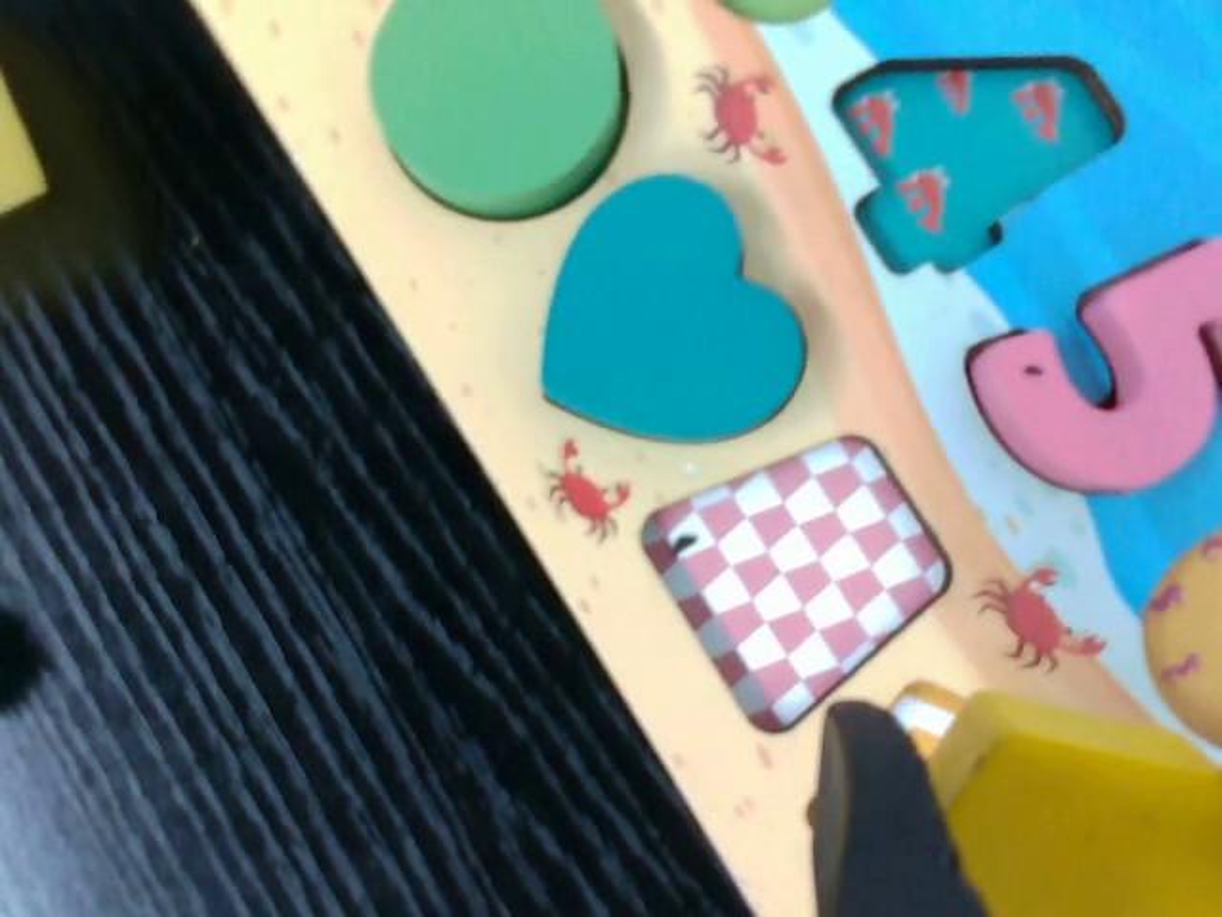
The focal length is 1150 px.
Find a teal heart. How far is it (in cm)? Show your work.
Location: (667, 321)
Endpoints: (561, 274), (806, 353)
Apparent size = √((806 − 561)² + (353 − 274)²) = 257 px
Physical size ≈ 3.6 cm
Depth = focal length × physical size / apparent size = 1150 × 3.6 / 257 = 16.1 cm
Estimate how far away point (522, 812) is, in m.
0.161
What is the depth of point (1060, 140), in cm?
16.8
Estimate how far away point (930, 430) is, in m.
0.162
